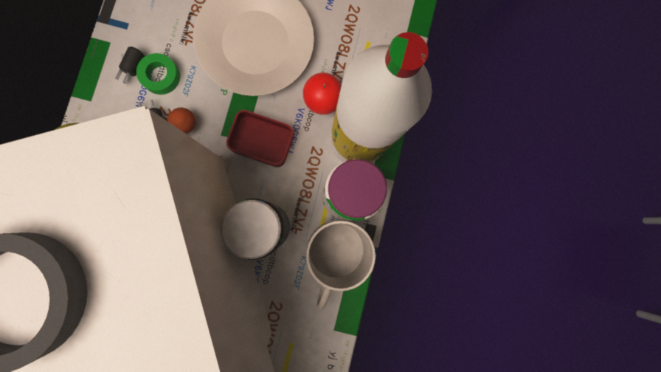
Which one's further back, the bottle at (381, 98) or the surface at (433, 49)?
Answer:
the surface at (433, 49)
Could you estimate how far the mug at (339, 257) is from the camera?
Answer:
roughly 563 millimeters
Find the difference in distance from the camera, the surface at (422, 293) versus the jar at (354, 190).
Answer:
roughly 1012 millimeters
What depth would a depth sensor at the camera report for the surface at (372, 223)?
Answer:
roughly 574 millimeters
